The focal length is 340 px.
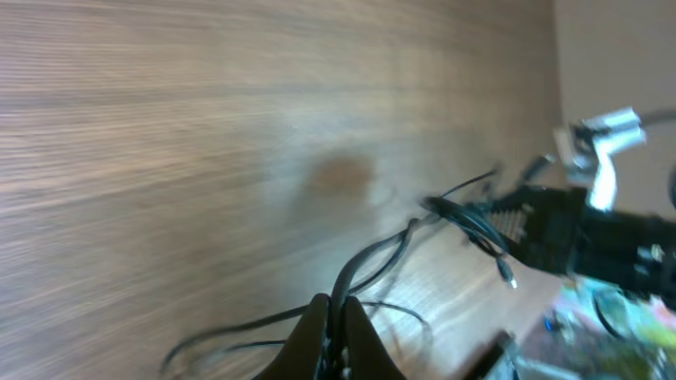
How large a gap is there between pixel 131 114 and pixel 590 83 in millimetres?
850

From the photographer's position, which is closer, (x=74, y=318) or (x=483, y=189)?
(x=74, y=318)

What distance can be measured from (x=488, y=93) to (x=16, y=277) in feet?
1.829

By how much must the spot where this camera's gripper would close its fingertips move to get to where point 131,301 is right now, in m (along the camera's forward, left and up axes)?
(0.115, 0.128, -0.035)

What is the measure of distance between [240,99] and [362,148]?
0.434 ft

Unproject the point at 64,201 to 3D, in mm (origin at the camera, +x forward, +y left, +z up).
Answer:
(190, 153, -6)

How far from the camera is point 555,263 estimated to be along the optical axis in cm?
25.5

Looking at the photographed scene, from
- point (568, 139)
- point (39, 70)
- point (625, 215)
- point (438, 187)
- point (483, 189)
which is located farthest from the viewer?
point (483, 189)

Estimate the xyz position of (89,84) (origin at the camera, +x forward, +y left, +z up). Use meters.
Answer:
(0.197, 0.145, 0.062)

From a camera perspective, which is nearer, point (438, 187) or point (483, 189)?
point (438, 187)

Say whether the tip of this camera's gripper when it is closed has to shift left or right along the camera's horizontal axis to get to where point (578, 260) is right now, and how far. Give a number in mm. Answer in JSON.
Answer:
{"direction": "right", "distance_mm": 180}

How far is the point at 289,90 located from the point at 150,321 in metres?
0.199

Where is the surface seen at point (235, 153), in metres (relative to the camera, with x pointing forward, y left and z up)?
(0.256, 0.078, 0.028)

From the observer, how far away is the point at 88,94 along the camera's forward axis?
7.76 inches

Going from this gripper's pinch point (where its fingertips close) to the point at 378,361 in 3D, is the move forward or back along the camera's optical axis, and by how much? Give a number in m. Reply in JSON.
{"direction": "back", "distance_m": 0.036}

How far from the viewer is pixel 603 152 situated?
0.874 ft

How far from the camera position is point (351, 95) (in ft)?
1.095

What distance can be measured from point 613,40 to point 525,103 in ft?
0.864

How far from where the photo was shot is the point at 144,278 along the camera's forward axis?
0.215 meters

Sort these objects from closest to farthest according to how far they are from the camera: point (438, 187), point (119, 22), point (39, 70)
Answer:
point (39, 70)
point (119, 22)
point (438, 187)

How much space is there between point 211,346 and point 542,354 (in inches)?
98.74

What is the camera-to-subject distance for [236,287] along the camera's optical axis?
25.5cm

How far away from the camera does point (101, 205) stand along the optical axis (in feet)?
0.660

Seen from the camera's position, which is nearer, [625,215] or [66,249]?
[66,249]

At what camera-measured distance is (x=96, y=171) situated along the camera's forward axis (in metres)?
0.200

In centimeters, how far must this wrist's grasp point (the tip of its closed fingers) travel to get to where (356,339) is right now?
2.9

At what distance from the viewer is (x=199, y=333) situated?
0.237m
